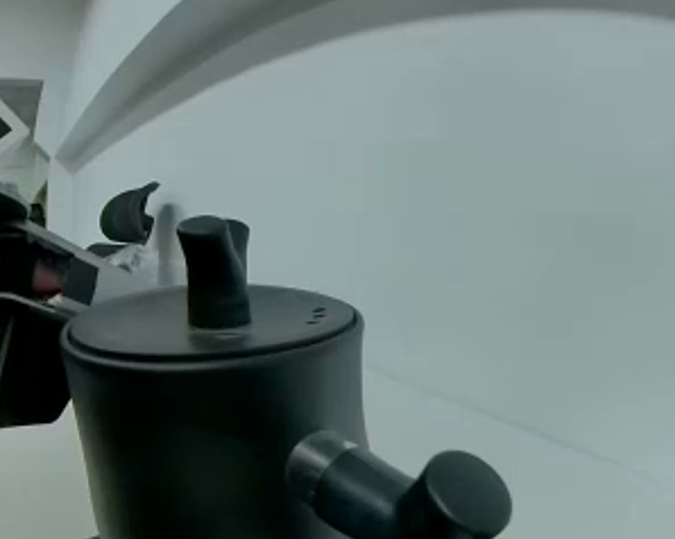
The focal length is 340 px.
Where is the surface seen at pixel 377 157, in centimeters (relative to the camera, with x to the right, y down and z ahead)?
(5.6, -17.5, 55.3)

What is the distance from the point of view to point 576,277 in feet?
1.116

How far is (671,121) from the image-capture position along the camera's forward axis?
0.897 ft

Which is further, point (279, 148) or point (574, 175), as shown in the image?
point (279, 148)

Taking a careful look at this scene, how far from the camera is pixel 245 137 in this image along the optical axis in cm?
81.6

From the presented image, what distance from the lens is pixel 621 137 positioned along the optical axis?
313 mm

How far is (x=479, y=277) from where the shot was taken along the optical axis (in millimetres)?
428

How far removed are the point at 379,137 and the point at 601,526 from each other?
59.7 cm

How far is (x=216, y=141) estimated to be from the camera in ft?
2.993

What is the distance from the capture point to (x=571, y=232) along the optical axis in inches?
13.69

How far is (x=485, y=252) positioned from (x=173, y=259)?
3.204ft

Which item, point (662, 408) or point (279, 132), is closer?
point (662, 408)

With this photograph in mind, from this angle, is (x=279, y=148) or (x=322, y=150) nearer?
(x=322, y=150)

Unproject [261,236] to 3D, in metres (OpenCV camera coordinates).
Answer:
(-0.158, -0.070, 0.764)

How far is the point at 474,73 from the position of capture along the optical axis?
0.446 m

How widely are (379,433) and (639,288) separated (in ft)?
1.151

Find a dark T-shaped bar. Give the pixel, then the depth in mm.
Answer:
(395, 488), 78 mm

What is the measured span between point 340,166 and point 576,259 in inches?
15.85
